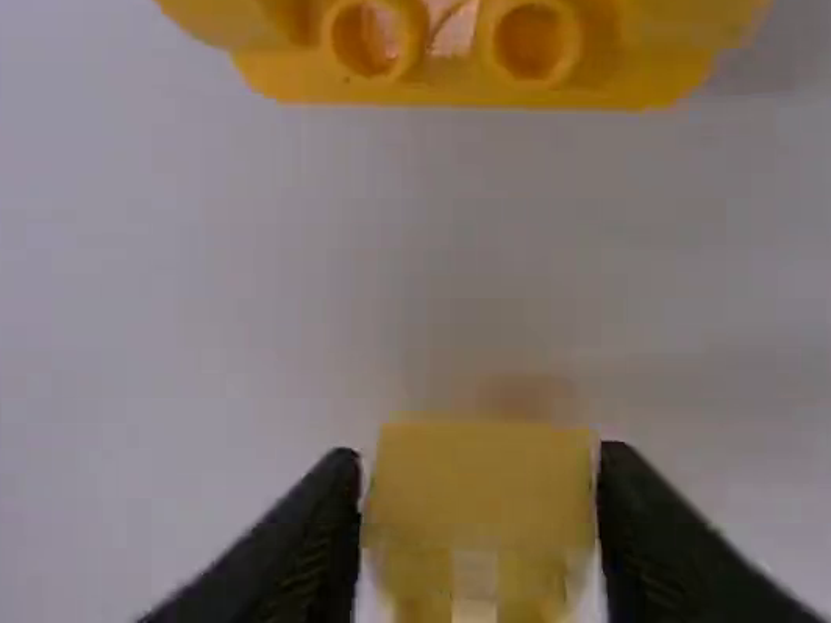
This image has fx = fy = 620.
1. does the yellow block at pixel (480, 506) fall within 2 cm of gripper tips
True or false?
True
